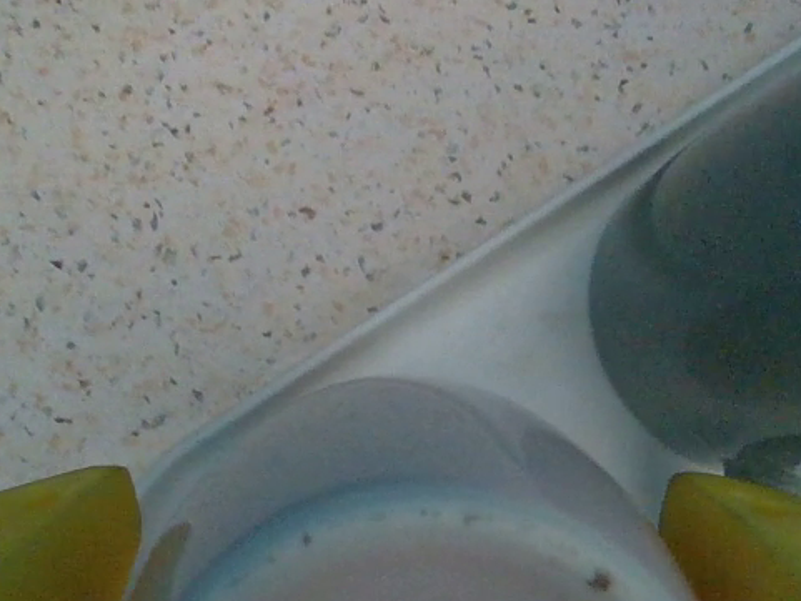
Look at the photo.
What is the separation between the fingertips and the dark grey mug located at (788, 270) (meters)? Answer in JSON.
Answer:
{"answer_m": 0.065}
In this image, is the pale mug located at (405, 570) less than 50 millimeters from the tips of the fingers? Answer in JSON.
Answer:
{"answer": true}
